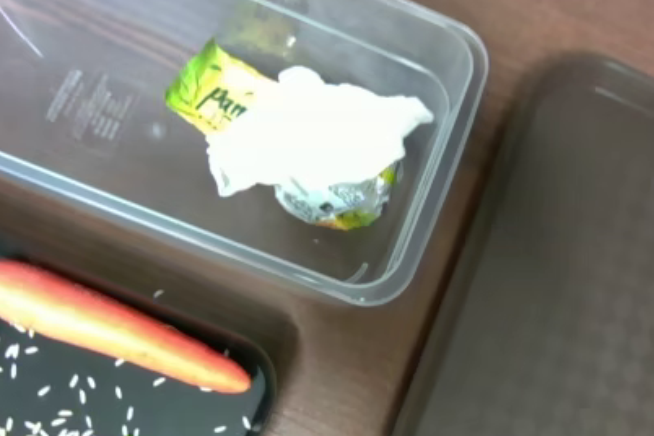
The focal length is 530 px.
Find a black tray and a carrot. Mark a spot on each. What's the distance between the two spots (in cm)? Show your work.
Black tray: at (179, 412), depth ≈ 27.4 cm
Carrot: at (31, 298), depth ≈ 24.9 cm
Difference across the image ≈ 8.5 cm
Depth difference = 27.4 − 24.9 = 2.5 cm
Straight-line distance = √(difference across the image² + depth difference²) = √(8.5² + 2.5²) = 8.9 cm
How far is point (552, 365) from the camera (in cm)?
30.4
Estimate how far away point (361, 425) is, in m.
0.29
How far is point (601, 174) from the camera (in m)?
0.33
